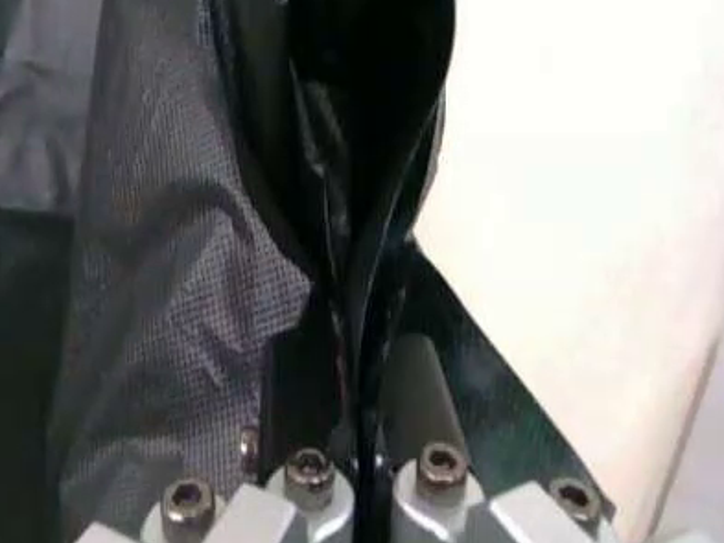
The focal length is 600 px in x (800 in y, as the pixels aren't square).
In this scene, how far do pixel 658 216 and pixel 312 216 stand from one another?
0.607 metres

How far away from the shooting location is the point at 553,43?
44.6 cm

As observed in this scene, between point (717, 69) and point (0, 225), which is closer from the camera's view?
point (0, 225)

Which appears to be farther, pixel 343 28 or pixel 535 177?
pixel 535 177

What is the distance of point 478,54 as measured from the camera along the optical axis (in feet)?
1.295

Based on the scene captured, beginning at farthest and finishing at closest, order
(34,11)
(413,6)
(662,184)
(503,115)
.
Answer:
(662,184) → (503,115) → (34,11) → (413,6)

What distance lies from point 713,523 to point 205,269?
984 millimetres

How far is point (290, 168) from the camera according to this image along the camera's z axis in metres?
0.137

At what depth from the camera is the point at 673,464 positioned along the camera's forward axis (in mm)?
950

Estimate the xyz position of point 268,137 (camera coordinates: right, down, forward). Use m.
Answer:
(-0.022, -0.023, 0.137)

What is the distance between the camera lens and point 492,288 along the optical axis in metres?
0.483

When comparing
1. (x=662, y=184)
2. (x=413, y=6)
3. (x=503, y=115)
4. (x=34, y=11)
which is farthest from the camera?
(x=662, y=184)

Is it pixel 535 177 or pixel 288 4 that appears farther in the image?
pixel 535 177

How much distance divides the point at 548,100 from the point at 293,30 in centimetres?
36.1

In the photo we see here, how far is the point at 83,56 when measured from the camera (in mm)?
183

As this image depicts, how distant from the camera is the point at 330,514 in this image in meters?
0.088

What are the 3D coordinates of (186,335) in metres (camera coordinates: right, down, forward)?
(-0.039, 0.011, 0.128)

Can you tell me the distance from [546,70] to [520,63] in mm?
32

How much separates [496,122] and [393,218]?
319 mm

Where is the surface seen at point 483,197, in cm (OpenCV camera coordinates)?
(8.5, -3.8, 44.2)

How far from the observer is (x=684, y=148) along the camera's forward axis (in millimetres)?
646

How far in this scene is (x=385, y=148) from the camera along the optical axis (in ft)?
0.436

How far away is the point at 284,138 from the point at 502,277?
373 mm
